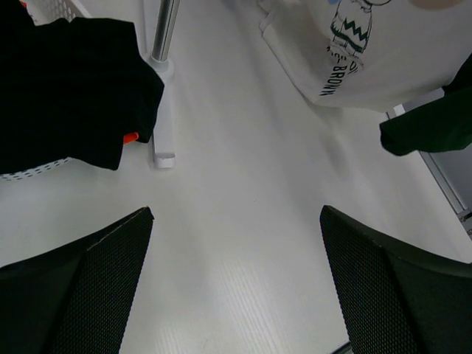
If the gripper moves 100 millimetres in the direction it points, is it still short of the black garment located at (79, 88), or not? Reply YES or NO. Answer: YES
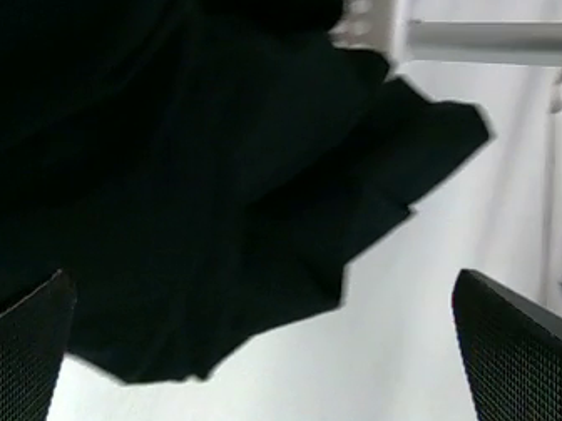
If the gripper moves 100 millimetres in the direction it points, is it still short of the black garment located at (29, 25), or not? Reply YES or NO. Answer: NO
